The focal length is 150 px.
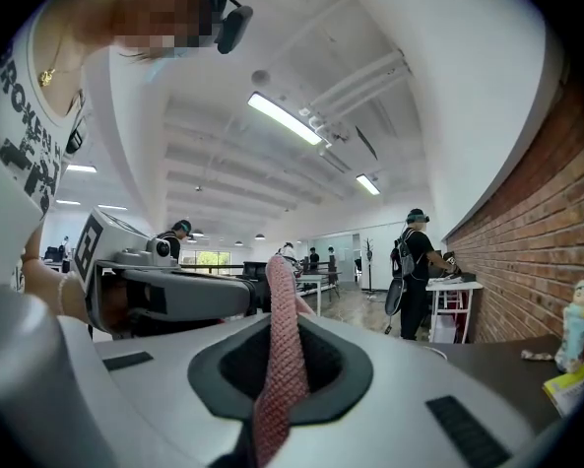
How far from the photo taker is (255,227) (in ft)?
19.086

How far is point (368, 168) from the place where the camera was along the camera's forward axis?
2897 mm

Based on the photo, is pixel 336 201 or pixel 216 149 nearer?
pixel 216 149

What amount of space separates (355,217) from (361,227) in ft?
1.530

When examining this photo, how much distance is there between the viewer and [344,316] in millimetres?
2837

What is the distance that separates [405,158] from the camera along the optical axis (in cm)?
278.9

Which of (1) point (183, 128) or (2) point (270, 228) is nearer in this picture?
(1) point (183, 128)

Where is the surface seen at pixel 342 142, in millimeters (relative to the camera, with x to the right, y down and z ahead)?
(814, -1475, 2137)

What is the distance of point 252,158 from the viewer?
3.208 metres

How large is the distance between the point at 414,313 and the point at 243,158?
4.434m

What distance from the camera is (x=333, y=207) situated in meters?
5.841

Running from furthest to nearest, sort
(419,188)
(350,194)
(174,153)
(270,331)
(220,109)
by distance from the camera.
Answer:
(350,194) → (419,188) → (174,153) → (220,109) → (270,331)

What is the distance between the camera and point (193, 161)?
9.709 feet

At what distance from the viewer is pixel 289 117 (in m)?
1.699

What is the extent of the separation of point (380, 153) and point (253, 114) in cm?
266.1

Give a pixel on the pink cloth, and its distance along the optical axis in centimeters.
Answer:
(283,364), 6.3 centimeters

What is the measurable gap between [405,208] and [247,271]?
5.002 m

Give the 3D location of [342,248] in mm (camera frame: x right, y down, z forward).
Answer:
(1964, 570, 5644)
